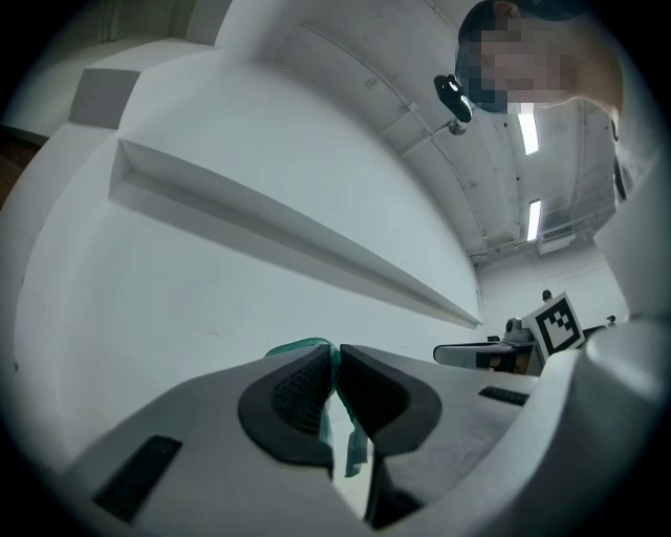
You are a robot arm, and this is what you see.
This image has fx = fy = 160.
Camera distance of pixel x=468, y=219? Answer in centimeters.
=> 236.9 cm
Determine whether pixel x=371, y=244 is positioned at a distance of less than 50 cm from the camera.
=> no
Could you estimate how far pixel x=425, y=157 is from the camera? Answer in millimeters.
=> 1610 mm
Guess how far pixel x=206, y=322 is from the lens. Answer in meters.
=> 0.404 m
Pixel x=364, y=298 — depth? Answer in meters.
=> 0.842 m
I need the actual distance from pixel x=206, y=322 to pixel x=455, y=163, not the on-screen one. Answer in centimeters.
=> 301.5 cm
